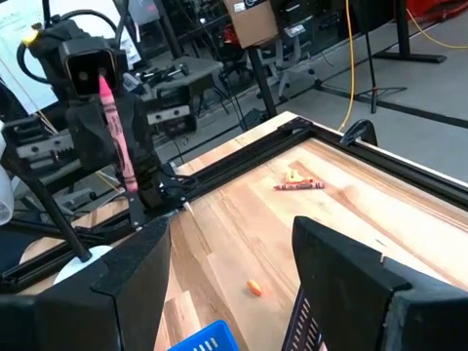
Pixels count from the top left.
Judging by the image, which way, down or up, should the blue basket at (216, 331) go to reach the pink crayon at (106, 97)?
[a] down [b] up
[b] up
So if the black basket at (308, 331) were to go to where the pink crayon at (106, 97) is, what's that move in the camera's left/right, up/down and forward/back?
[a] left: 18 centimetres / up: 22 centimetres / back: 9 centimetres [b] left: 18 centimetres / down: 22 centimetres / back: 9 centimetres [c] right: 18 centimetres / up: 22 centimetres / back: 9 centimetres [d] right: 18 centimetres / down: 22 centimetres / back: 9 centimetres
[a] left: 18 centimetres / up: 22 centimetres / back: 9 centimetres
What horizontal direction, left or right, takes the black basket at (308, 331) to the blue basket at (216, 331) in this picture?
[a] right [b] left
[b] left
